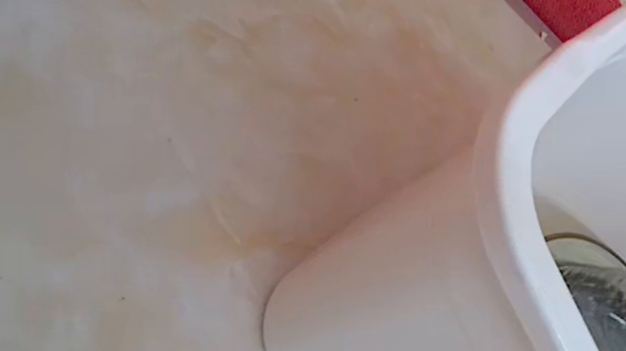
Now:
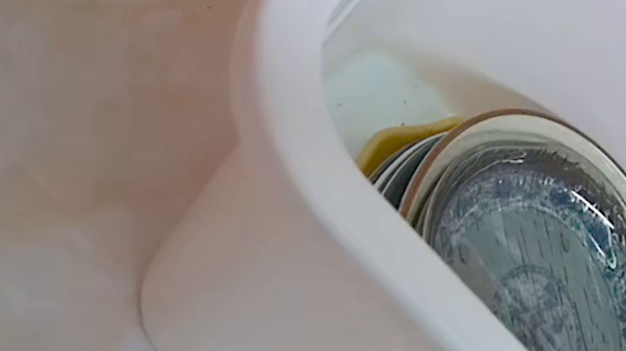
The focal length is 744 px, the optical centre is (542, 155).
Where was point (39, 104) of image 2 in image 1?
[229, 155]
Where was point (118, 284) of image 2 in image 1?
[261, 315]
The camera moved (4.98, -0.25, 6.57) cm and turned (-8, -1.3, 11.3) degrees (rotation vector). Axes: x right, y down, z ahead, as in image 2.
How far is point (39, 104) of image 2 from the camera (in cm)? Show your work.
Match in image 1: (229, 155)
Lens distortion: small
With the camera's turn undone = (229, 155) rotated by (8, 1.3, -11.3) degrees = (243, 111)
Parallax in x = 243 − 39 = 204 px
Pixels from centre = 243 − 542 = -299 px
Depth = (focal length × move right − pixels from centre × move ahead) / parallax = (744 × 4.98 − (-299) × 6.57) / 204 = (3705.12 − (-1964.43)) / 204 = 5669.55 / 204 = 27.8 cm
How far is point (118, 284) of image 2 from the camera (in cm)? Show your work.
Match in image 1: (261, 315)
Lens distortion: small, but non-square pixels can throw off triangulation
Estimated depth ≈ 27.3 cm
